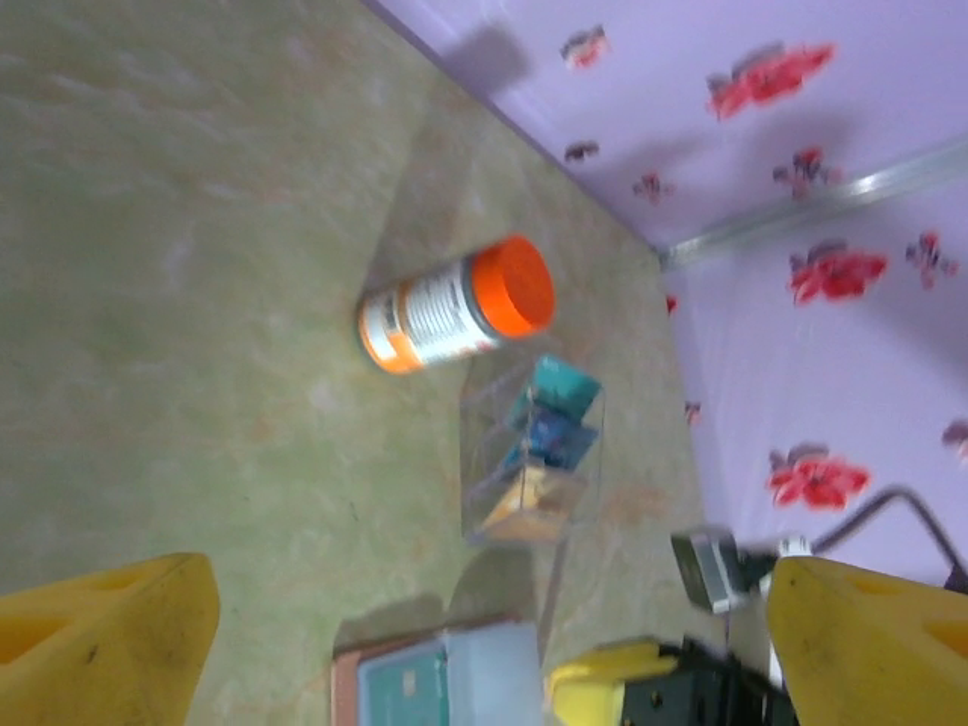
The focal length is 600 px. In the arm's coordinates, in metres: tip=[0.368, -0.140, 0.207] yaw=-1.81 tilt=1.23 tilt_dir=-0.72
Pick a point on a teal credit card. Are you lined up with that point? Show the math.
Teal credit card: pixel (404, 681)
Spot straight below the gripper: (35, 602)
Gap right in the picture ≈ 0.174 m
Gap up in the picture ≈ -0.024 m
Picture right, in the arm's axes = (cos(yaw), sin(yaw)) = (cos(-1.81), sin(-1.81)) = (-0.237, -0.972)
Picture up, in the arm's axes = (-sin(yaw), cos(yaw)) = (0.972, -0.237)
Move = gap right · picture right + gap up · picture up = 0.174 · (-0.237, -0.972) + (-0.024) · (0.972, -0.237) = (-0.065, -0.163) m
New position = tip + move = (0.368, -0.140) + (-0.065, -0.163) = (0.303, -0.303) m
Length of the move = √((-0.065)² + (-0.163)²) = 0.175 m
Lined up (within 0.02 m)? 0.175 ≥ 0.02, so no
